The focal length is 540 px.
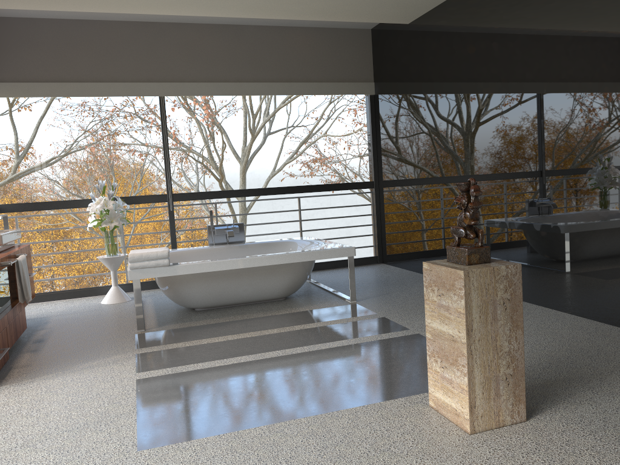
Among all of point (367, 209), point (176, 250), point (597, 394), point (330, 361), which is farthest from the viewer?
point (367, 209)

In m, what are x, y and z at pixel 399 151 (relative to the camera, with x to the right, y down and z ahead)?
(1.06, -0.89, 6.35)

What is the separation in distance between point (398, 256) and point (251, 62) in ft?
9.58

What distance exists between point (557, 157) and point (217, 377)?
115 inches

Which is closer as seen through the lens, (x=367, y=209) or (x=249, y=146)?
(x=367, y=209)

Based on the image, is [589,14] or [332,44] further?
[332,44]

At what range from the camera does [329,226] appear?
8628 millimetres

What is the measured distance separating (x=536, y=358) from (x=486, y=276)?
1.21m

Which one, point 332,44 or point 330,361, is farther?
point 332,44

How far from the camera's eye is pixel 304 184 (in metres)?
8.42

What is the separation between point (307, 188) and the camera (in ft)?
21.9

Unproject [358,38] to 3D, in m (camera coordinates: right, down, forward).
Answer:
(0.61, -2.37, 6.75)

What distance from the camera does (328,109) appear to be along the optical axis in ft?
29.1

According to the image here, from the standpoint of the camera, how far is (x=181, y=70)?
240 inches

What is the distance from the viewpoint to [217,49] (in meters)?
6.22

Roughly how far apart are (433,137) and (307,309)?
7.57ft

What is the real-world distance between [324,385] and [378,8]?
392cm

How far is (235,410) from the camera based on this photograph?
2.65 metres

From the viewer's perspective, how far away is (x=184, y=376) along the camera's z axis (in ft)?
10.5

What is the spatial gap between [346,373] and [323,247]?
6.58 feet

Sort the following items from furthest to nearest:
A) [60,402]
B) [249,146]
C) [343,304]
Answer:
[249,146] > [343,304] > [60,402]

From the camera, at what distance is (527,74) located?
4.24 meters

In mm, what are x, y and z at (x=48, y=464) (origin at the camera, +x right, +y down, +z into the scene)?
(-1085, 984, 2230)
